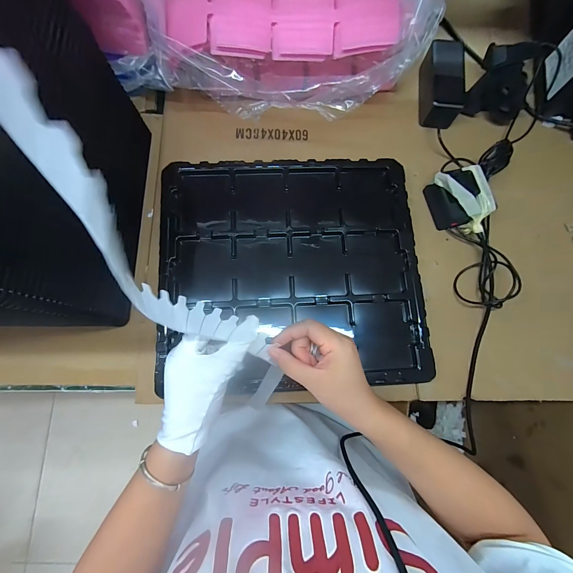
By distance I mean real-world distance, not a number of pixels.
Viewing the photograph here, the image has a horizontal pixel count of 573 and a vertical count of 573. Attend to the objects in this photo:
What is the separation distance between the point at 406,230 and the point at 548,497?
0.81 metres

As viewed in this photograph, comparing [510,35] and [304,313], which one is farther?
[510,35]

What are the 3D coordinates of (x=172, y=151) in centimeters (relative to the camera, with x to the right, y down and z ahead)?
(-18.7, -22.1, 46.6)

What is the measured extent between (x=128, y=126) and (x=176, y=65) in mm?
109

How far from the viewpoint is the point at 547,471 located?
70.8cm

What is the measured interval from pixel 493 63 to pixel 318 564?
696 mm

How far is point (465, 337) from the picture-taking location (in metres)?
0.42

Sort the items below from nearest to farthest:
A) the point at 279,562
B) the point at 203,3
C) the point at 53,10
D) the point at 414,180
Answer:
the point at 279,562
the point at 53,10
the point at 203,3
the point at 414,180

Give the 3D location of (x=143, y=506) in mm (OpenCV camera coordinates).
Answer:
(-152, 233, 303)

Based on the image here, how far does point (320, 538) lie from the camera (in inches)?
9.32

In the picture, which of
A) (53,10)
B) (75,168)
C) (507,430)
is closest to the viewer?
(75,168)

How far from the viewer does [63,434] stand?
1.06 meters

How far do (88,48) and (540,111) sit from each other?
2.234 feet

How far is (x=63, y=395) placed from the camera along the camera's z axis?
3.537 feet

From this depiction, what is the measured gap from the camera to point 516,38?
504mm

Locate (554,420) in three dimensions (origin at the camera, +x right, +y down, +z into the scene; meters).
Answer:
(0.655, 0.327, 0.697)

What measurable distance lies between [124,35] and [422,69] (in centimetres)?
47.1

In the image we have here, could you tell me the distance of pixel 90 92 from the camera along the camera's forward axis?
34.2 cm

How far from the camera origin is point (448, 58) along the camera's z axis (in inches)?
18.03

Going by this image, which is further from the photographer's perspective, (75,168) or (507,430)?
(507,430)

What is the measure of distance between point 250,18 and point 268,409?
21.44 inches

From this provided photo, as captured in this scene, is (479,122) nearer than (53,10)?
No

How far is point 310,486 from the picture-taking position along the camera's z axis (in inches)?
12.03
